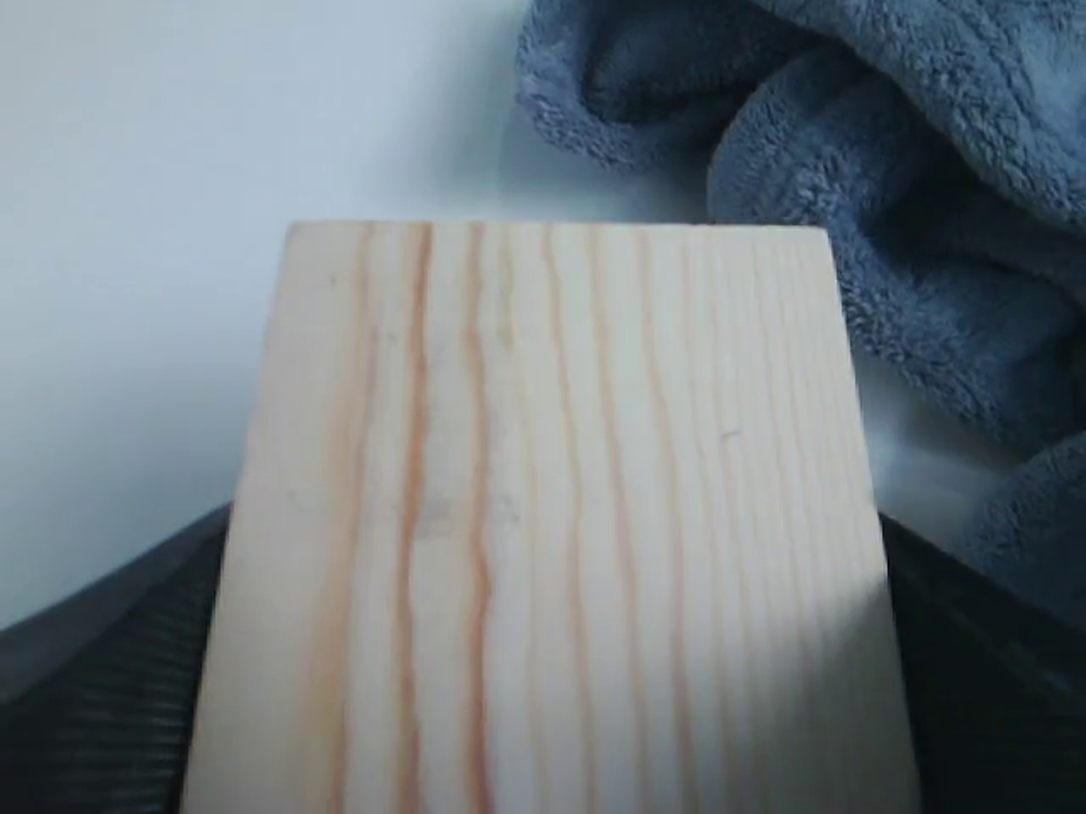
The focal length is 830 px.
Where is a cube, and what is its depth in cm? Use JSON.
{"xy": [543, 509], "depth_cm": 9.1}
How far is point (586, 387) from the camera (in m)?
0.096
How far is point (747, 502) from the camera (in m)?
0.092
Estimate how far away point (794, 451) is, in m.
0.095
